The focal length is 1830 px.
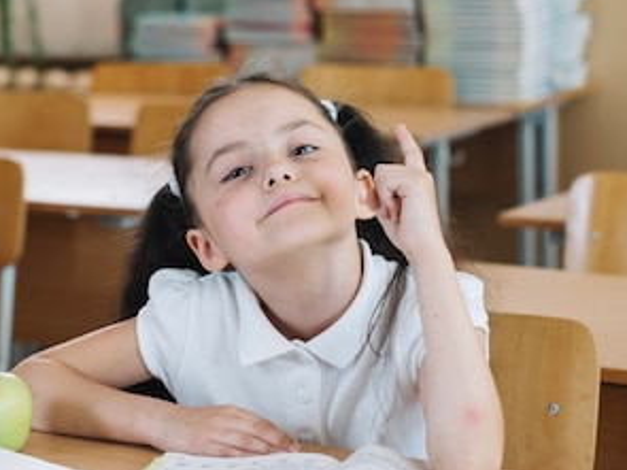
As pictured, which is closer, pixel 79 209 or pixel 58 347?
pixel 58 347

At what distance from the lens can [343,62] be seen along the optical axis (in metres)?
5.05

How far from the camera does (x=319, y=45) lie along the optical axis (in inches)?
201

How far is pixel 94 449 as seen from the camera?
1.75 metres

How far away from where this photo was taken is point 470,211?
5201 mm

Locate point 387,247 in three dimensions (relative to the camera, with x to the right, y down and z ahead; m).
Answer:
(0.08, 0.01, 1.97)

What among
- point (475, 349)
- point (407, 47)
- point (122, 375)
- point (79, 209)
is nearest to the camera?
point (475, 349)

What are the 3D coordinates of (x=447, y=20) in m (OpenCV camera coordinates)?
(0.35, -0.57, 4.88)

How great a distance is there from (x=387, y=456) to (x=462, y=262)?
1.60 ft

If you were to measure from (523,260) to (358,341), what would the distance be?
8.45 feet

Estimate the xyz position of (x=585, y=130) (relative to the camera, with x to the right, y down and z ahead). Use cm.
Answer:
(76, -29, 520)

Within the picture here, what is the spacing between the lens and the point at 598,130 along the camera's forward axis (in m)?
5.18

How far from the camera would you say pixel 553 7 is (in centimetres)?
493

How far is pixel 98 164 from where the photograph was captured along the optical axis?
13.1 ft

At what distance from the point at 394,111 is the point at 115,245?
1246mm

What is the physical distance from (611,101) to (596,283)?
2.54 m

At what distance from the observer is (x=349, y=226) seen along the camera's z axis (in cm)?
179

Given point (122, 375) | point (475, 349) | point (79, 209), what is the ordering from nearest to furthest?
point (475, 349) → point (122, 375) → point (79, 209)

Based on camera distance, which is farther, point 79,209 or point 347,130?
point 79,209

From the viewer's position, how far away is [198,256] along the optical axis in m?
1.93

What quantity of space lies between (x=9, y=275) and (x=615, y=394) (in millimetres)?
1513

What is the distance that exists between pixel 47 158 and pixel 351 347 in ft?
7.78

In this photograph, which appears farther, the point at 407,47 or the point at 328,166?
the point at 407,47
